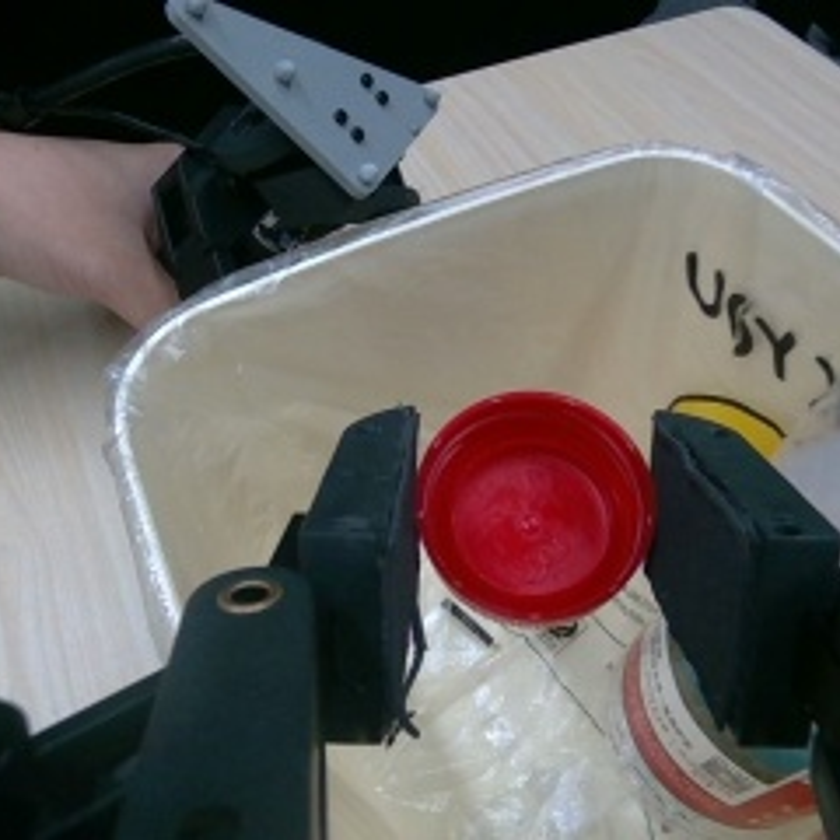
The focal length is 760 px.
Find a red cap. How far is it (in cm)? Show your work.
Location: (537, 526)
Edges: (535, 393), (535, 624)
Apparent size = 624 − 393 = 231 px
True size ≈ 2.8 cm
Depth = focal length × true size / apparent size = 760 × 2.8 / 231 = 9.2 cm
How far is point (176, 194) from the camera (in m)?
0.259
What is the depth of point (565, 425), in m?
0.096
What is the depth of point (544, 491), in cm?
9.7
